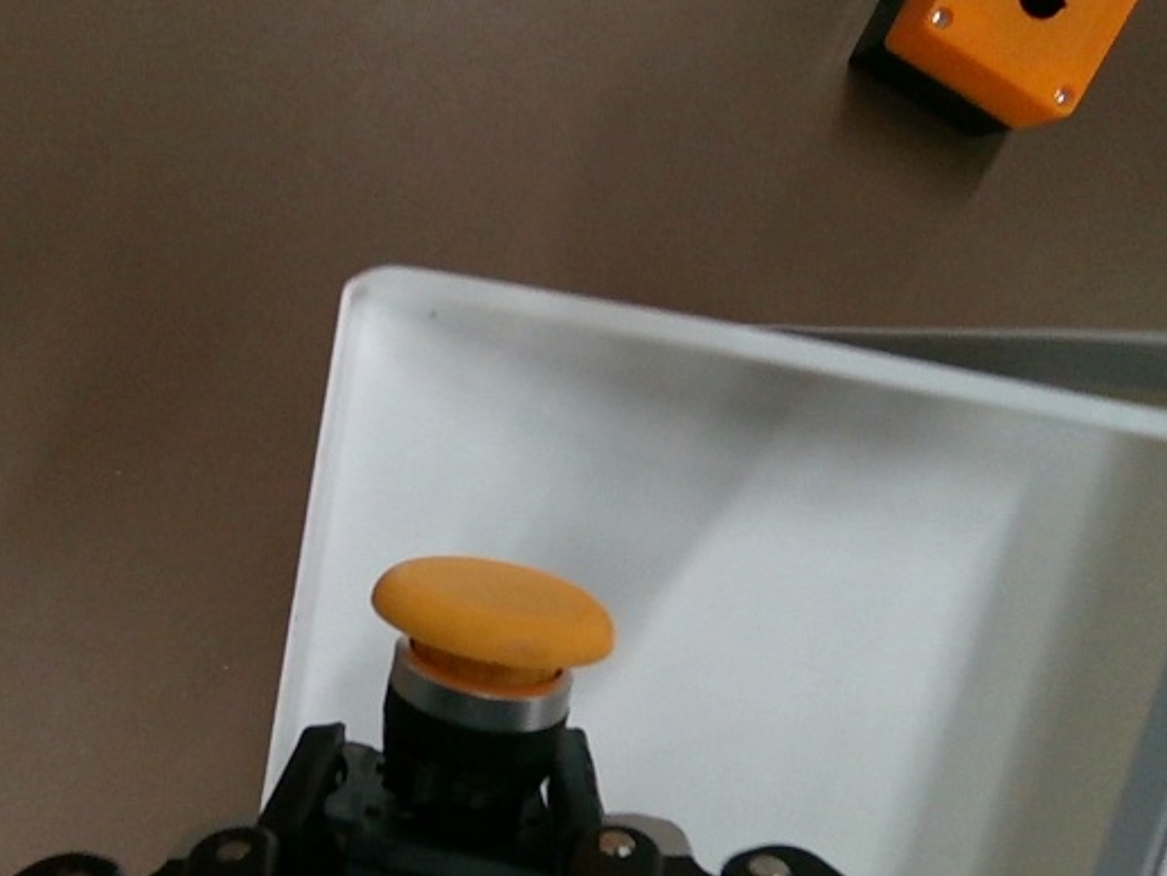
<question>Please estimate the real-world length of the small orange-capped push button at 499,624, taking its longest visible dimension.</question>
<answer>About 3.8 centimetres.</answer>
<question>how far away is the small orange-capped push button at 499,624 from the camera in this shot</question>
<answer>13.0 centimetres or so.</answer>
